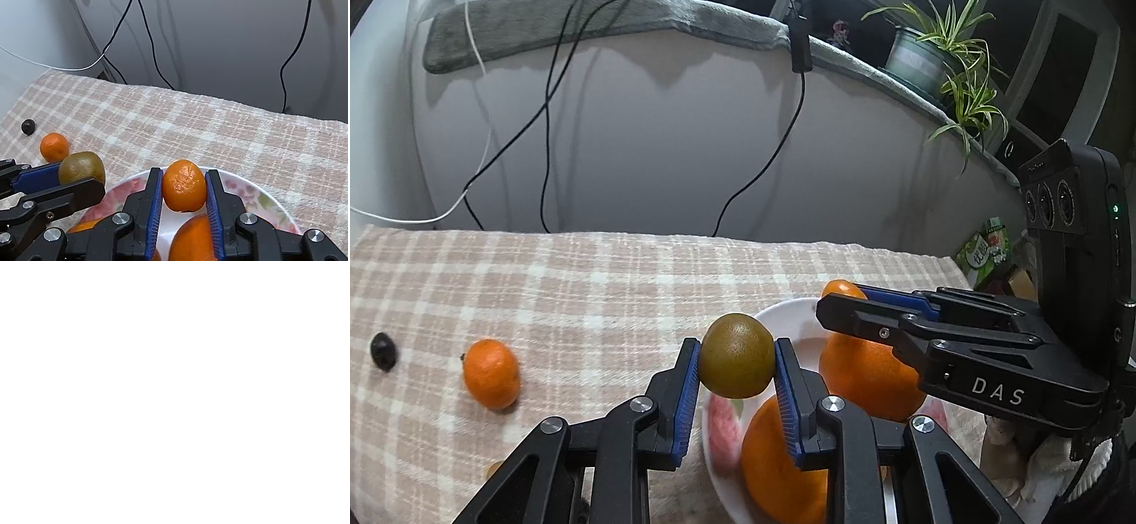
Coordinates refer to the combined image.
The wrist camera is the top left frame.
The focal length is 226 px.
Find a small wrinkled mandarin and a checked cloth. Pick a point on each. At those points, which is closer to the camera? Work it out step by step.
Small wrinkled mandarin: at (184, 190), depth ≈ 10.5 cm
Checked cloth: at (344, 180), depth ≈ 15.1 cm
Comparison: 10.5 < 15.1
Closer to the camera: small wrinkled mandarin
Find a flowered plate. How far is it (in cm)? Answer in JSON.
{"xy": [256, 198], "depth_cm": 13.9}
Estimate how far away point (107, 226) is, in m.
0.072
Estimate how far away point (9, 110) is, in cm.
36.7
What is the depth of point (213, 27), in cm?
34.8
